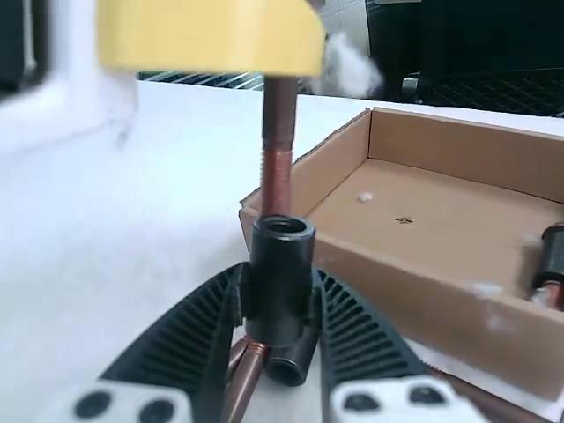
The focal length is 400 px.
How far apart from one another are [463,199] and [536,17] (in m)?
0.466

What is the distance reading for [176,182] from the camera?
33.3cm

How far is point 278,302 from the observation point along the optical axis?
120mm

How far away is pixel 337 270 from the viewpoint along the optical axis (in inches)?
7.65

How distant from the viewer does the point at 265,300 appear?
0.395 ft

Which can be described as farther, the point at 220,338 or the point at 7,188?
the point at 7,188

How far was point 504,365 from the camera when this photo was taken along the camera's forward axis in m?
0.165

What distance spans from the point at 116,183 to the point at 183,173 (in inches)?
2.21

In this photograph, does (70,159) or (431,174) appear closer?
(431,174)

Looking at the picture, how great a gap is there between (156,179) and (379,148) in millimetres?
189

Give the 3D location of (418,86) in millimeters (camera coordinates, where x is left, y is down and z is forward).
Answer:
(-223, -222, 707)

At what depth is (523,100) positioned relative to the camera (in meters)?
0.610

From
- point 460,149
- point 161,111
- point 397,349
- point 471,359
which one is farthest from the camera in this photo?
point 161,111

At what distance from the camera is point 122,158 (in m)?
0.382

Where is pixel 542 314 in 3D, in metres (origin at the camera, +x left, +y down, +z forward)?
(-0.091, 0.037, 0.145)

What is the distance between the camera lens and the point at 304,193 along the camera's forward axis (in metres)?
0.260

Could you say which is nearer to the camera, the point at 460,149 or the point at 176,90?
the point at 460,149

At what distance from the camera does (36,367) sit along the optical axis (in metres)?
0.193

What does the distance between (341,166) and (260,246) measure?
0.609ft

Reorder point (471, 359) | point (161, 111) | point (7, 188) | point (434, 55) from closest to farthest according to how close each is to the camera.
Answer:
1. point (471, 359)
2. point (7, 188)
3. point (161, 111)
4. point (434, 55)

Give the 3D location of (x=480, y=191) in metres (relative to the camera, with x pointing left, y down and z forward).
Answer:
(-0.130, -0.014, 0.275)

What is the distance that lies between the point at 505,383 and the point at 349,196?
15.2cm

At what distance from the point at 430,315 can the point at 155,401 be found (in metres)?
0.133
